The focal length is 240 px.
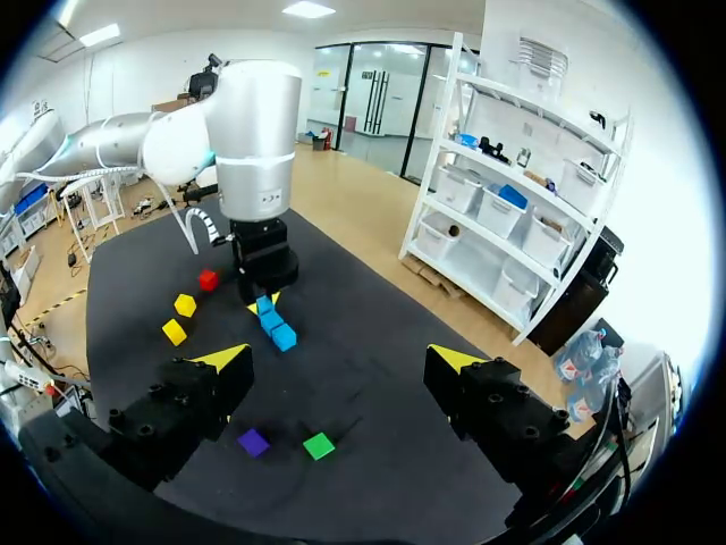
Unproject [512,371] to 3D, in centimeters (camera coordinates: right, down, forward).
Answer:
(6.0, 3.9, 6.6)

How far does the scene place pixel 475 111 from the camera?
1.345 m

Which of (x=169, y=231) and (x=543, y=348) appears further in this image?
(x=543, y=348)

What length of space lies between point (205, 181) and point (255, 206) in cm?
235.5

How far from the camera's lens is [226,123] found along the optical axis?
19.7 centimetres

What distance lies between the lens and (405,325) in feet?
1.504

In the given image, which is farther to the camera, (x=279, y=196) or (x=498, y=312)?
(x=498, y=312)

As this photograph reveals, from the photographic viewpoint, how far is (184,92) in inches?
89.13

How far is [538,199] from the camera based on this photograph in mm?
1236

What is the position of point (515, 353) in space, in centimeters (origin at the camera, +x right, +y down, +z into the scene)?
(113.6, 60.4, 124.4)

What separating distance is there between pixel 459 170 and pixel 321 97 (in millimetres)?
3632

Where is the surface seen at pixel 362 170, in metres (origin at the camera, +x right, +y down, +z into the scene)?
(0.229, -1.390, 3.388)

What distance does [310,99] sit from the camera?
3851 millimetres

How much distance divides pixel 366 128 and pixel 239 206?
3.909 m

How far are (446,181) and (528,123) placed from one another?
0.835 m

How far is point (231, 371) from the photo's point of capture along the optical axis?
0.085 meters

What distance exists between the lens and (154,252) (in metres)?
0.488

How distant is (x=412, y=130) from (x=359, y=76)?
136.1 cm

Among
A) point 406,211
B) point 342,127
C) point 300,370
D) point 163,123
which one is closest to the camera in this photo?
point 163,123

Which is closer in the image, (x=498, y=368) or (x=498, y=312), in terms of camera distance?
(x=498, y=368)

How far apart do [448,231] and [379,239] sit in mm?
722

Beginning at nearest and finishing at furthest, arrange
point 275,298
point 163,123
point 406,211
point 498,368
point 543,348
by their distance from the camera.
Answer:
1. point 498,368
2. point 163,123
3. point 275,298
4. point 543,348
5. point 406,211

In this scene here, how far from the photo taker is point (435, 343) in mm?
432
